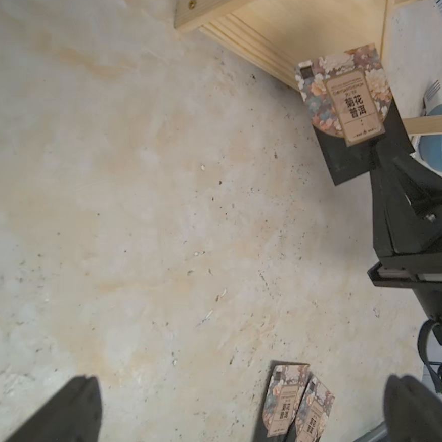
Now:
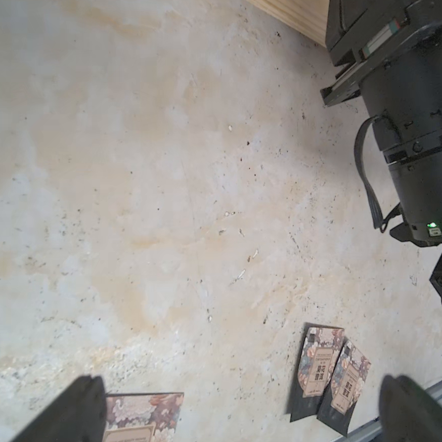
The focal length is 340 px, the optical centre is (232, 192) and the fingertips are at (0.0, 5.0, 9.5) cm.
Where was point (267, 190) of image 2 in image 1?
[238, 229]
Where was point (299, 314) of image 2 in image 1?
[265, 352]
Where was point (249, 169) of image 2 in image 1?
[220, 208]
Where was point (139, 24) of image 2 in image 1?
[113, 64]
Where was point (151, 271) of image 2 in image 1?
[115, 316]
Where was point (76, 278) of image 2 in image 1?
[32, 327]
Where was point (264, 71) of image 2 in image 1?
[238, 111]
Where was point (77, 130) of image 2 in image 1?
[41, 172]
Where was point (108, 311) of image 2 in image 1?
[66, 361]
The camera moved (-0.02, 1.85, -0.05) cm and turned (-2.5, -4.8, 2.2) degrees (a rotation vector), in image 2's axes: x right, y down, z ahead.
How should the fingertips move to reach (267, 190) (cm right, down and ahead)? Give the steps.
In image 1: (238, 229)
Lens distortion: small, but non-square pixels can throw off triangulation
Depth by eye ≈ 30.1 cm
Right of the camera = (x - centre x) * depth / focal length = (267 - 232) * 30.1 / 340 = 3.1 cm
Down from the camera = (y - centre y) * depth / focal length = (190 - 192) * 30.1 / 340 = -0.2 cm
From the fingertips = (right, down, depth) - fingertips = (3.1, -0.2, 30.1) - (0.0, 5.0, 9.5) = (3.1, -5.2, 20.6) cm
Between the fingers? no
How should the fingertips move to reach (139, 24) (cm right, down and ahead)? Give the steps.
In image 1: (113, 64)
Lens distortion: small
Corrected for the turn = (113, 64) rotated by (2.5, 4.8, -2.2) degrees = (137, 54)
Shift in y = 54 - 24 = 30 px
Pixels from centre = 54 - 192 = -138 px
Depth = (focal length * move down - pixels from centre * move ahead) / shift = (340 * 1.85 - (-138) * (-0.05)) / 30 = (629 - 6.9) / 30 = 622.1 / 30 = 20.7 cm
Right of the camera ≈ -5.7 cm
Down from the camera ≈ -9.7 cm
From the fingertips = (right, down, depth) - fingertips = (-5.7, -9.7, 20.7) - (0.0, 5.0, 9.5) = (-5.7, -14.7, 11.2) cm
Between the fingers? no
